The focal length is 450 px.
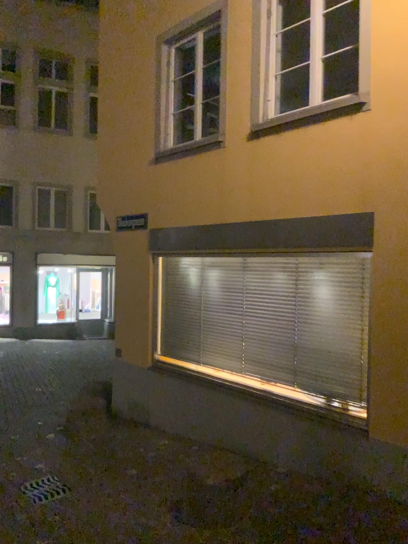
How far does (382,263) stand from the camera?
3.66 metres

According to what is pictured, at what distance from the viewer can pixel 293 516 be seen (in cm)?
343

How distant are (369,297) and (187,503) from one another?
7.41 ft

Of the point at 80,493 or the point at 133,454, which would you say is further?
the point at 133,454

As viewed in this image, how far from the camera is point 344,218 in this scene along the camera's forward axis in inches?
154

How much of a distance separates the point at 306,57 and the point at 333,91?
601 millimetres

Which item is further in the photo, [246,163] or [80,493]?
[246,163]

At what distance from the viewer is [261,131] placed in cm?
460

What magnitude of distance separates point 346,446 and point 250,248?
2061 millimetres

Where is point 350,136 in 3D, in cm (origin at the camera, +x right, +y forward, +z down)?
(125, 387, -111)

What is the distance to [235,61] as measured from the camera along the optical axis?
194 inches

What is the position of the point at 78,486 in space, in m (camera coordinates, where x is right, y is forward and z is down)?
(-1.13, 4.12, 2.00)

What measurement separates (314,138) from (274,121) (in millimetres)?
522

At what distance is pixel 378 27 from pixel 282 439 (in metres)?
3.72

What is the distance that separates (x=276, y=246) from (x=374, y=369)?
57.5 inches

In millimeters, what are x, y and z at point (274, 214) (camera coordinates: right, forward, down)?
(701, 4492, -508)

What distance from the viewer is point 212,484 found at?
3350 mm

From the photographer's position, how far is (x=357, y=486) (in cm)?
376

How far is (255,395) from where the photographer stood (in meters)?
4.73

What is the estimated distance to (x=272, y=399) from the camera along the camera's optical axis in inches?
179
